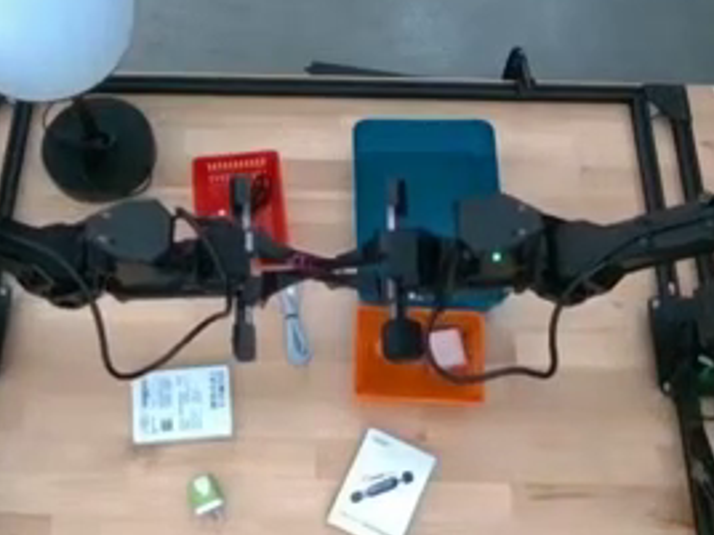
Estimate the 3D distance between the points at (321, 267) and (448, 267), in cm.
12.7
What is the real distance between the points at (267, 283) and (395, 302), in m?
0.137
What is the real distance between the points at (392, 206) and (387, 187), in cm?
2.0
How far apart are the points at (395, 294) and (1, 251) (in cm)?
38.1
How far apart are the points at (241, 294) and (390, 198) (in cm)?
17.8
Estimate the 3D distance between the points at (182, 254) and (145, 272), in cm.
5.5
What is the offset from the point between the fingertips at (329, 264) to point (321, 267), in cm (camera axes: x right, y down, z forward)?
-0.8, 0.2, -0.8
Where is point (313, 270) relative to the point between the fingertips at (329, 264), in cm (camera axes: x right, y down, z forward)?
-1.6, 0.5, -1.1
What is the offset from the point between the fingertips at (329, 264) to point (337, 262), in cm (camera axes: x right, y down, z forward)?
0.9, -0.2, 2.0
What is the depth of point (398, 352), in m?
0.827
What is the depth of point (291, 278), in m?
0.840
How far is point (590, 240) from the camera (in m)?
0.802
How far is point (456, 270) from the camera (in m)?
0.836
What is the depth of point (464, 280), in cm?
83.8
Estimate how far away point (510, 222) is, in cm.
76.5
